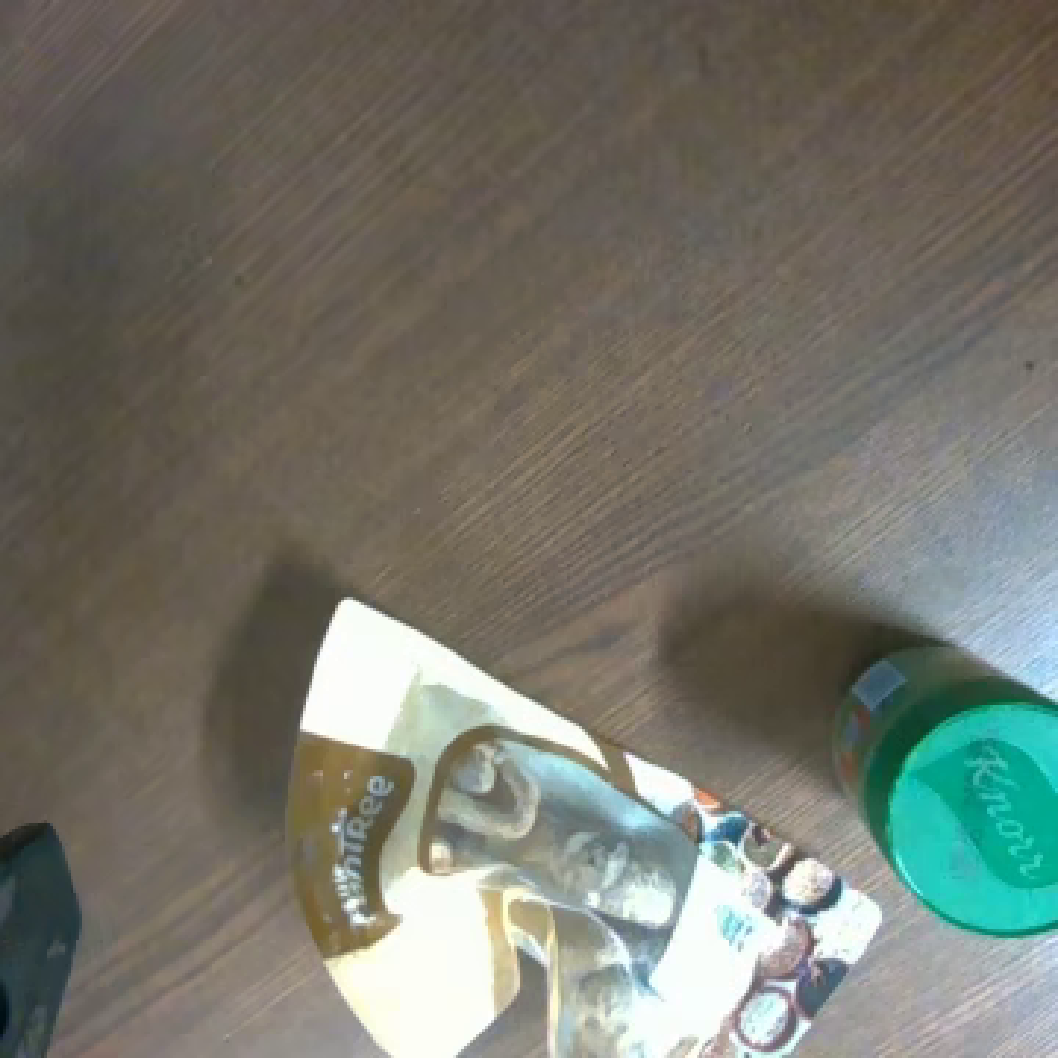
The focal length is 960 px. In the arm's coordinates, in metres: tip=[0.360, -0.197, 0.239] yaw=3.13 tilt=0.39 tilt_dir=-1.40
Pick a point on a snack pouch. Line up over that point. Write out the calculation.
Snack pouch: pixel (492, 839)
Spot straight below the gripper: (631, 591)
Error right in the picture ≈ -0.044 m
Error up in the picture ≈ -0.079 m
Picture right, in the arm's axes = (cos(yaw), sin(yaw)) = (cos(3.13), sin(3.13)) = (-1.000, 0.012)
Picture up, in the arm's axes = (-sin(yaw), cos(yaw)) = (-0.012, -1.000)
Move = error right × picture right + error up × picture up = -0.044 × (-1.000, 0.012) + (-0.079) × (-0.012, -1.000) = (0.045, 0.078) m
Target = tip + move = (0.360, -0.197) + (0.045, 0.078) = (0.405, -0.119) m
Length of the move = √(0.045² + 0.078²) = 0.090 m
Lined up already (within 0.02 m)? 0.090 ≥ 0.02, so no
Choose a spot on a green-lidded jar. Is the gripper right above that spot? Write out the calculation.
Green-lidded jar: pixel (977, 774)
Spot straight below the gripper: (631, 591)
Error right in the picture ≈ 0.094 m
Error up in the picture ≈ -0.038 m
Picture right, in the arm's axes = (cos(yaw), sin(yaw)) = (cos(3.13), sin(3.13)) = (-1.000, 0.012)
Picture up, in the arm's axes = (-sin(yaw), cos(yaw)) = (-0.012, -1.000)
Move = error right × picture right + error up × picture up = 0.094 × (-1.000, 0.012) + (-0.038) × (-0.012, -1.000) = (-0.094, 0.039) m
Target = tip + move = (0.360, -0.197) + (-0.094, 0.039) = (0.266, -0.158) m
Length of the move = √((-0.094)² + 0.039²) = 0.102 m
Lined up (within 0.02 m)? 0.102 ≥ 0.02, so no
